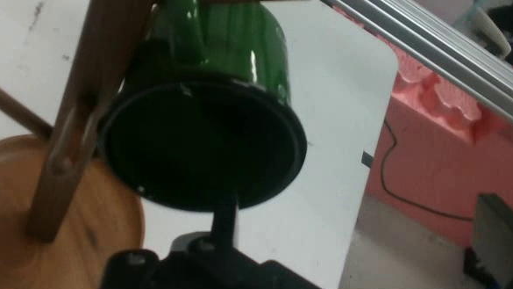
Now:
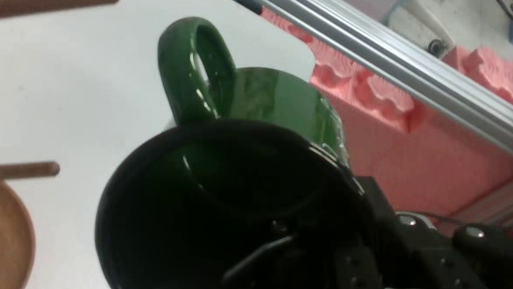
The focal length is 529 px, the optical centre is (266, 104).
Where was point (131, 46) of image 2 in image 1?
hidden
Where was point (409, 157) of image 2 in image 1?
[473, 168]
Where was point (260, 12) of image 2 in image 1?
hidden
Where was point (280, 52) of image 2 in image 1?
[363, 52]
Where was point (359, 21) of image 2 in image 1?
[434, 26]
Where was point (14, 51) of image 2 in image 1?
hidden
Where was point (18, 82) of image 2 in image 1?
hidden
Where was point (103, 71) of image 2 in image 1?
hidden
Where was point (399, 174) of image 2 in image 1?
[460, 184]
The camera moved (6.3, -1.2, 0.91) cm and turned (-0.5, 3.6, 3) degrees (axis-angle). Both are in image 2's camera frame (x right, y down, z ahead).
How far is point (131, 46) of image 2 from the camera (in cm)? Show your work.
In image 1: hidden, so can't triangulate
Estimated depth ~ 59.9 cm
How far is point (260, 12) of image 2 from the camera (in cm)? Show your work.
In image 1: hidden, so can't triangulate
Estimated depth ~ 103.9 cm
